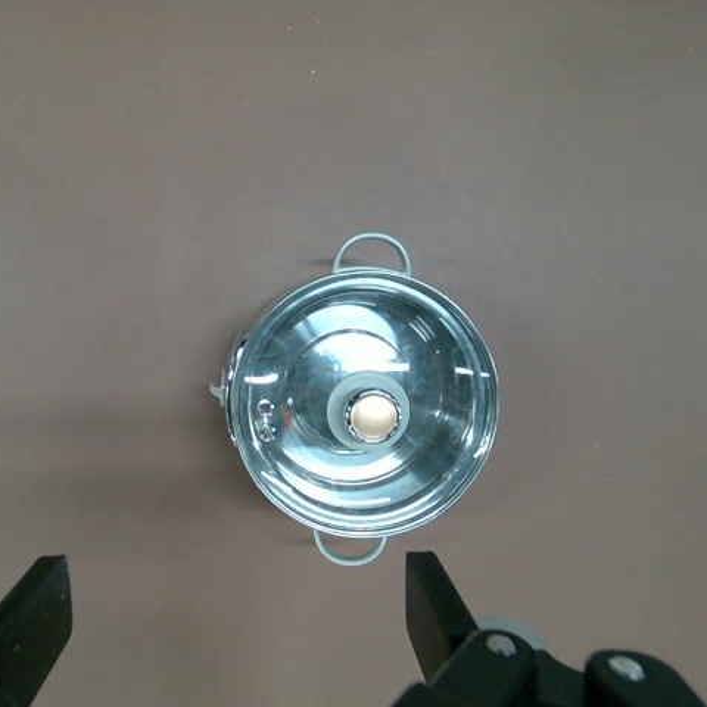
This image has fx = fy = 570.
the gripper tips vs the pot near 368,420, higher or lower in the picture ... Lower
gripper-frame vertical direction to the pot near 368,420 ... Down
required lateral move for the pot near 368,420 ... Right
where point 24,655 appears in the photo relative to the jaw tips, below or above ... Below
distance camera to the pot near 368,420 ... 46.0 cm
